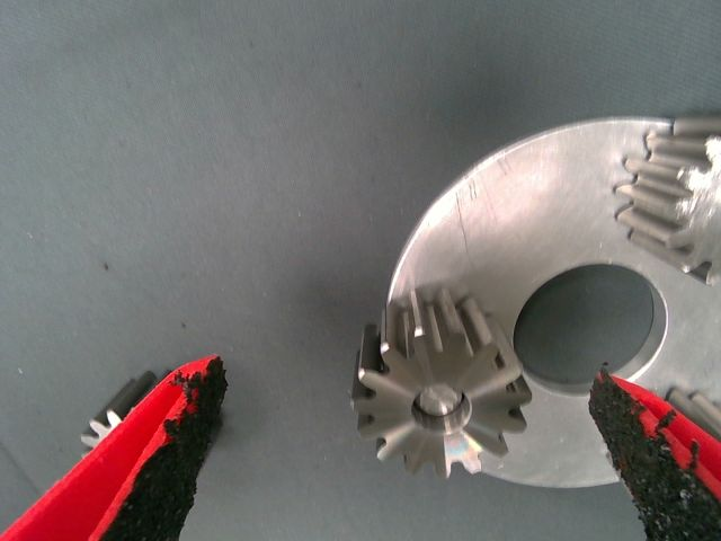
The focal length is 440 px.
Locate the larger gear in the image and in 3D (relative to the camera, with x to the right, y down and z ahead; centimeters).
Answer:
(441, 388), at (2.0, 3.1, 12.3)

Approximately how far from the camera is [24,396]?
17.0 cm

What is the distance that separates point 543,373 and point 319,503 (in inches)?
4.35

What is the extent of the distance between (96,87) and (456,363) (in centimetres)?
13.1

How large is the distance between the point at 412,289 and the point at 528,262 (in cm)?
3.8

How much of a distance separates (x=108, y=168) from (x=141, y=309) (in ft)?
0.162

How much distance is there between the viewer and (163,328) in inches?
6.25

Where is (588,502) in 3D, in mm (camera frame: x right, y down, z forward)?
(94, 96, 186)

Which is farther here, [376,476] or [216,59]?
[376,476]

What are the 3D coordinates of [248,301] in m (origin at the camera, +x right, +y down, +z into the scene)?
(-0.042, 0.009, 0.155)

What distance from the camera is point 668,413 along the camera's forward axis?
0.077 metres

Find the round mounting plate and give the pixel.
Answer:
(528,192)

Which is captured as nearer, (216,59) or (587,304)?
(216,59)

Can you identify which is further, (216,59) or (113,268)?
(113,268)

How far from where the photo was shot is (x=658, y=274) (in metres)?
0.139

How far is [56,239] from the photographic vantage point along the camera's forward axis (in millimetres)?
147

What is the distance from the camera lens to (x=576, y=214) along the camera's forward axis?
0.435 ft

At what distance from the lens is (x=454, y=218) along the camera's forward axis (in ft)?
0.444

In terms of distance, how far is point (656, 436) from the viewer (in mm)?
75
